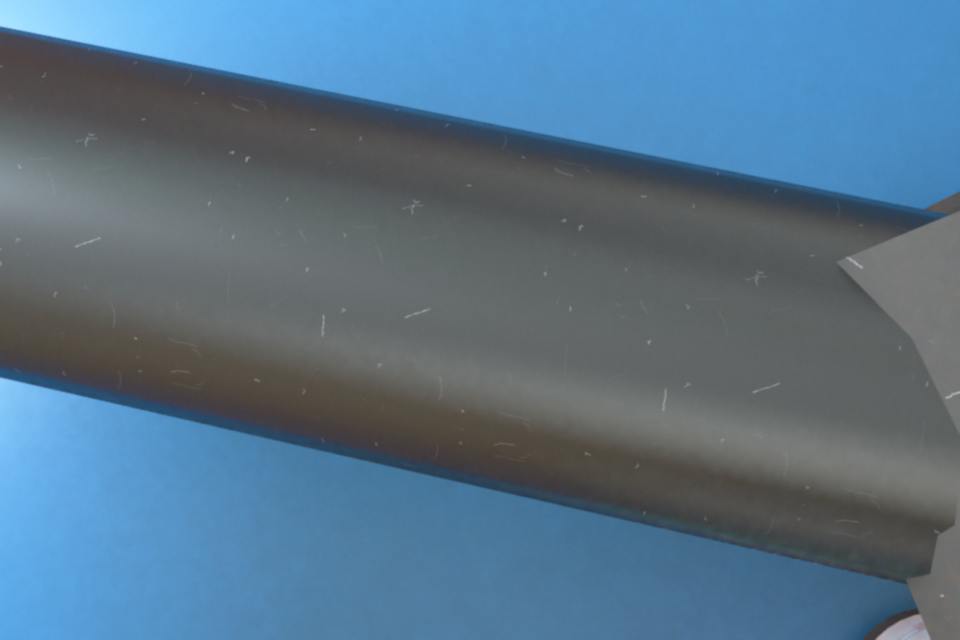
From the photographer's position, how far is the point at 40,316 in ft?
1.053

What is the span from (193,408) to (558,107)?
12.55 inches

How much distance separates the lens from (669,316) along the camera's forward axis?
0.987ft

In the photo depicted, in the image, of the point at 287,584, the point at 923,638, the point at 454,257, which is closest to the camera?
the point at 454,257

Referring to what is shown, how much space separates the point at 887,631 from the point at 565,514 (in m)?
0.112

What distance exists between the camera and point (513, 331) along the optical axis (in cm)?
30.4

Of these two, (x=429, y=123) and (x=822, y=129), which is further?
(x=822, y=129)

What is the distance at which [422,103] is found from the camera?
2.056 feet

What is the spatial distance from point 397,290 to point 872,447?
0.082 metres

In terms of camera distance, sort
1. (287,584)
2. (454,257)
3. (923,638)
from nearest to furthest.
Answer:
(454,257), (923,638), (287,584)

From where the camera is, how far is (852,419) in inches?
11.64

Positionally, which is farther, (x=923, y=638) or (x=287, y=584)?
(x=287, y=584)

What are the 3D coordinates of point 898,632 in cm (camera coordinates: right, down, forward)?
(13.4, 10.0, 58.6)

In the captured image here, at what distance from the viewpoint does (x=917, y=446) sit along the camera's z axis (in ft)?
0.968

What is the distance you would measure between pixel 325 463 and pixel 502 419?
1.042 ft

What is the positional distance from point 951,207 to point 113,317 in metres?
0.347

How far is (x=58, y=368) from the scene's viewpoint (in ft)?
1.084

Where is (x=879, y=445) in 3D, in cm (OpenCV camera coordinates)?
(6.5, 2.0, 29.6)

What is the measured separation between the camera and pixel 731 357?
29.9cm

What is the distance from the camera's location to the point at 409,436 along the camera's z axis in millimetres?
319

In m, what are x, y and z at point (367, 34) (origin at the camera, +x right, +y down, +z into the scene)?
(-0.039, -0.098, 0.628)

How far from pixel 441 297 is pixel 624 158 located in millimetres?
43
